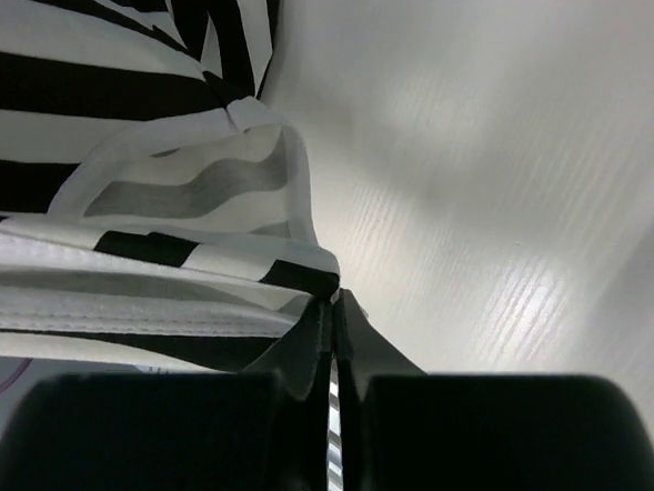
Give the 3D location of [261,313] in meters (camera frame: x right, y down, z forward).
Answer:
(-0.020, 0.021, 0.137)

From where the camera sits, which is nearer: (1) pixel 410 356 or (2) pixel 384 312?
(1) pixel 410 356

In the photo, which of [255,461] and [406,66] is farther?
[406,66]

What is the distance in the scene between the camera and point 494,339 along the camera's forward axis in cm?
24.4

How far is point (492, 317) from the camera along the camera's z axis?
24.2 centimetres

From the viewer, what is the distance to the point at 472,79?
222 millimetres

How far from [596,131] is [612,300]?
8.2 cm

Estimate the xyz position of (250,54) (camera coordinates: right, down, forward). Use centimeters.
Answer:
(-4.5, -11.2, 25.5)

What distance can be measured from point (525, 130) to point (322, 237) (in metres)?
0.139

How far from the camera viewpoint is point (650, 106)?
0.608ft

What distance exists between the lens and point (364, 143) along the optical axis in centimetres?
26.1

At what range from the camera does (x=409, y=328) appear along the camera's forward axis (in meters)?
0.271

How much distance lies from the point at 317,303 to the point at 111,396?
0.319 ft

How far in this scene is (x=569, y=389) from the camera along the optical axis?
0.109 feet

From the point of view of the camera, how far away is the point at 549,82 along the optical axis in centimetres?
20.4

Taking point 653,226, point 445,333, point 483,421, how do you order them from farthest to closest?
point 445,333 → point 653,226 → point 483,421

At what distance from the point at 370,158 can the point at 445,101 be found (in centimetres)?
5.4

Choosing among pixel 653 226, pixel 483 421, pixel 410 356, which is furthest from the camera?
pixel 653 226

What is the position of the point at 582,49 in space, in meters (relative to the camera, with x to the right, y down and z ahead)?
(0.118, -0.090, 0.194)

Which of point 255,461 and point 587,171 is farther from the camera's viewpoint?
point 587,171

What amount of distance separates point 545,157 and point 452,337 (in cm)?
11.4

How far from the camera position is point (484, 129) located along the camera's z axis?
22.4 centimetres
